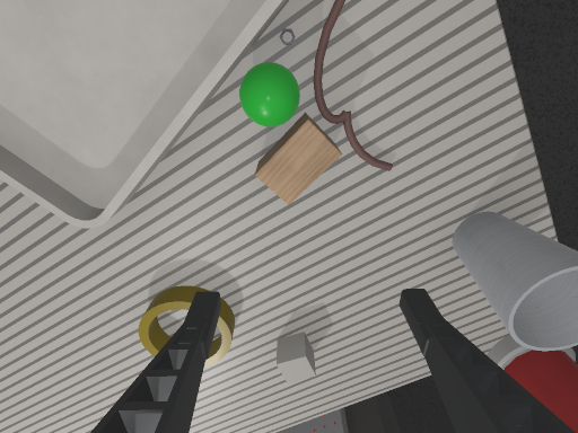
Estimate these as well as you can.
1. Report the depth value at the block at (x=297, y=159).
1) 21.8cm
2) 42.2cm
1
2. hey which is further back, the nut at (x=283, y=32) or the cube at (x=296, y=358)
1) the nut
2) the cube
2
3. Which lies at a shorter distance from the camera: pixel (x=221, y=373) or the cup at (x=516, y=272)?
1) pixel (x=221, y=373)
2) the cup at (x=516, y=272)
2
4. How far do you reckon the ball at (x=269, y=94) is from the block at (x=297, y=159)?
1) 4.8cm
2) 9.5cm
1
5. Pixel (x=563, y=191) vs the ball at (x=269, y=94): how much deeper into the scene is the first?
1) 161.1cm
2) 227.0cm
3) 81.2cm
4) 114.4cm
3
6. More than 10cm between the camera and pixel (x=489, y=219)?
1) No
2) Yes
2
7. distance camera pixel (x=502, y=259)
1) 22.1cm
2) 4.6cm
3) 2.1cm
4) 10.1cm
1
